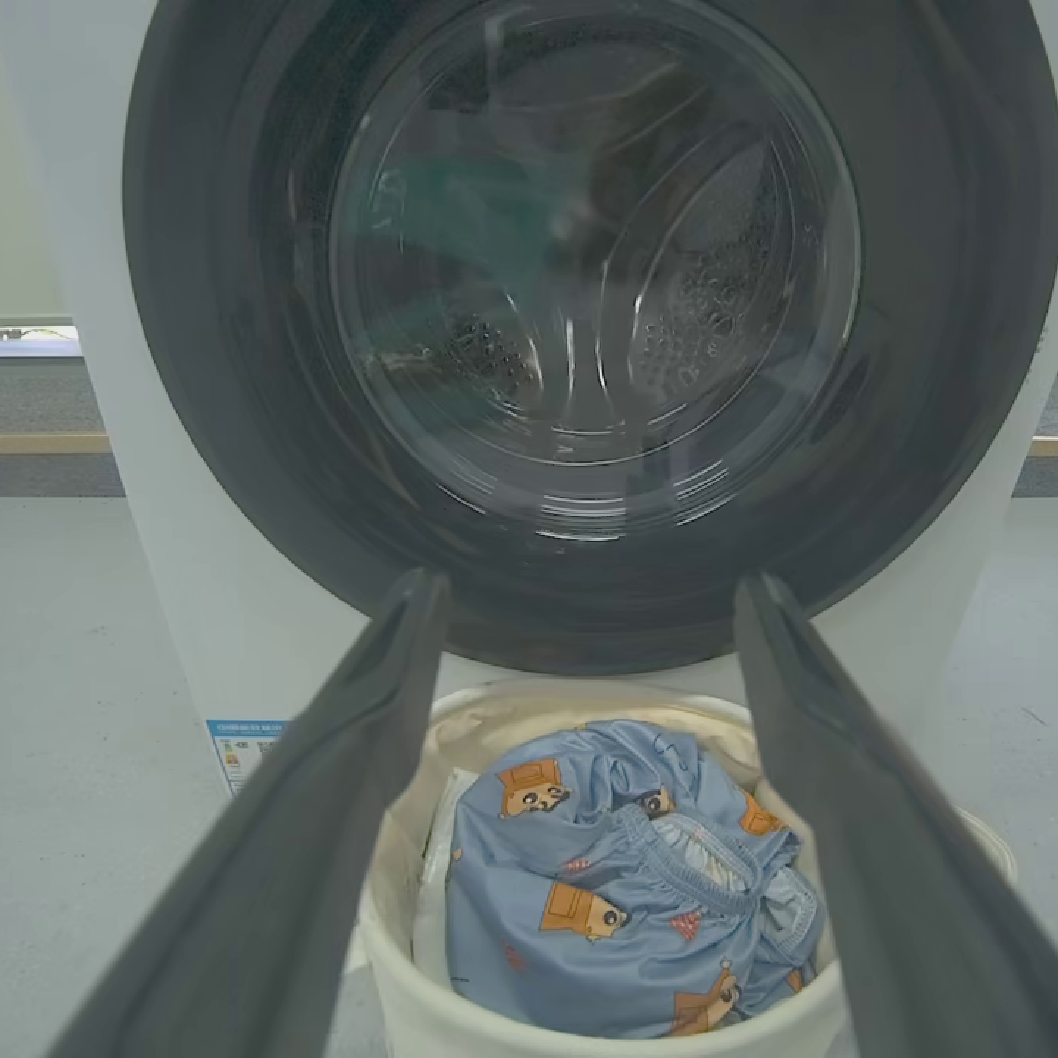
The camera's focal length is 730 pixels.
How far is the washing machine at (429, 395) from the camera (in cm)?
46.4
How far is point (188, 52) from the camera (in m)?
0.328
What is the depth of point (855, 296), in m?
0.420
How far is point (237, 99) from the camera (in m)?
0.348
